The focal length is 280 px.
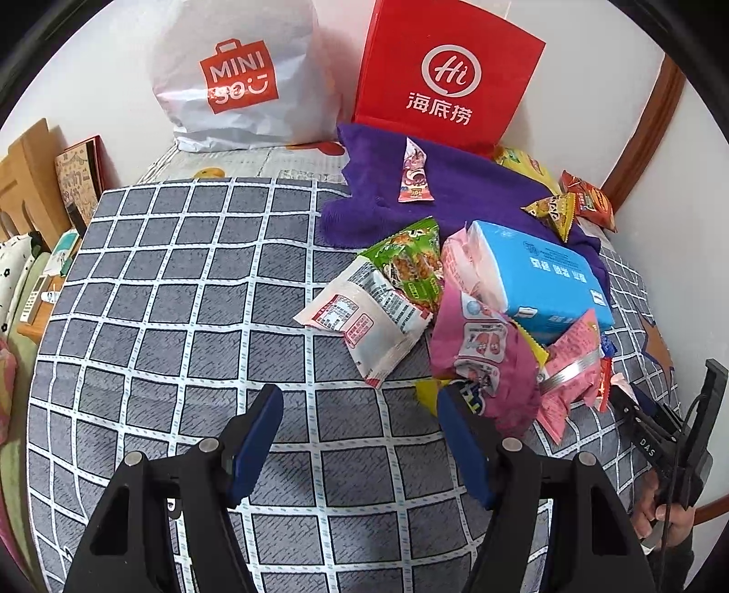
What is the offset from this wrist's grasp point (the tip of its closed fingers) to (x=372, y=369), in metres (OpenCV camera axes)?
(0.008, -0.001, 0.047)

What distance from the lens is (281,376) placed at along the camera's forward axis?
16.6 cm

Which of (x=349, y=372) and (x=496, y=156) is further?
(x=496, y=156)

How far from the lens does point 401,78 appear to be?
0.27 m

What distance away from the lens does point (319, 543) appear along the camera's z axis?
0.11 meters

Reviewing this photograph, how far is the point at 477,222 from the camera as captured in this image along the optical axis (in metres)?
0.20

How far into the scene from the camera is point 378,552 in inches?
4.48

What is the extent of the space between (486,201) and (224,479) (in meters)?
0.40

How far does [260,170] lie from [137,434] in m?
0.29

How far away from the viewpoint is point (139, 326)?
0.517 ft

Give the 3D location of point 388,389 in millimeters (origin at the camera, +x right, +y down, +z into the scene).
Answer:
(18, 46, 175)

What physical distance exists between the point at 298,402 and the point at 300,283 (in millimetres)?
90

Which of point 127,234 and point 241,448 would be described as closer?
point 241,448

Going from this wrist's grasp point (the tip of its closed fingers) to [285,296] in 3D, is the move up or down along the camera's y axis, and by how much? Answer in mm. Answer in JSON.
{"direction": "up", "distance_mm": 50}

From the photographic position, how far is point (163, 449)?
4.75 inches

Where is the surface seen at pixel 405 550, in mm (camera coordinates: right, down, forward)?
(25, 130, 114)

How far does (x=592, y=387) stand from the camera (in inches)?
6.04

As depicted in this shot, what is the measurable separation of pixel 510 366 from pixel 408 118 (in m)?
0.36

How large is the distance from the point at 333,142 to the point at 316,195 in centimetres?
16.3

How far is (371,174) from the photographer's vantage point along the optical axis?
25.0 cm

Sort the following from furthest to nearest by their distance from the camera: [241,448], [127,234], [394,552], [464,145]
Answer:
[464,145] > [127,234] > [394,552] > [241,448]

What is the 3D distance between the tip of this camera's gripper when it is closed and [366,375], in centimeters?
4.5

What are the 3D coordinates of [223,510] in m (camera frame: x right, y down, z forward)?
(-0.034, 0.048, 0.051)

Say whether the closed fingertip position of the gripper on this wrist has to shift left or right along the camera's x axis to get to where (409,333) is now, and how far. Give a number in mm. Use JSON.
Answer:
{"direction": "right", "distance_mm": 34}

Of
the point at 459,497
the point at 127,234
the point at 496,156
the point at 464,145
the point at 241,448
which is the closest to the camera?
the point at 241,448

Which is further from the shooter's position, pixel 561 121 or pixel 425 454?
pixel 561 121

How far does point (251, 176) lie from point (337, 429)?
27.7 cm
